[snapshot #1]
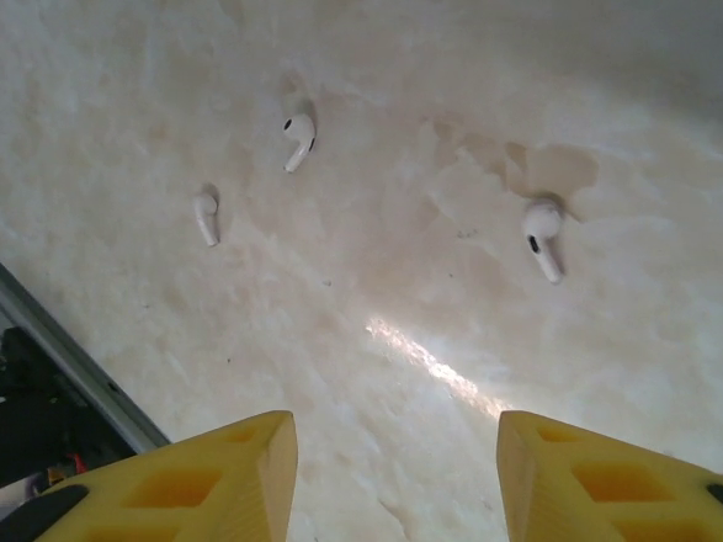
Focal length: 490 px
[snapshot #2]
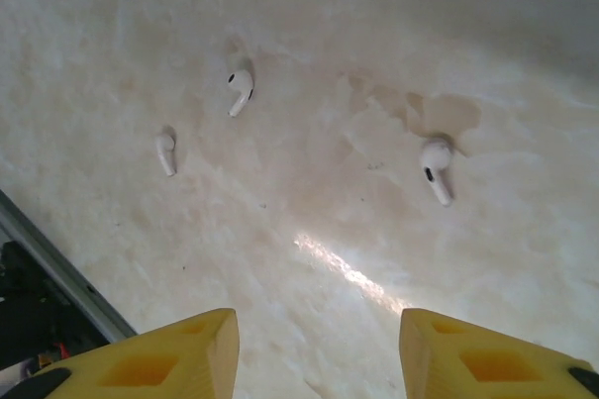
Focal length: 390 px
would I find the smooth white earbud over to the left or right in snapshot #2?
right
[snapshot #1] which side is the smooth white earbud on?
right
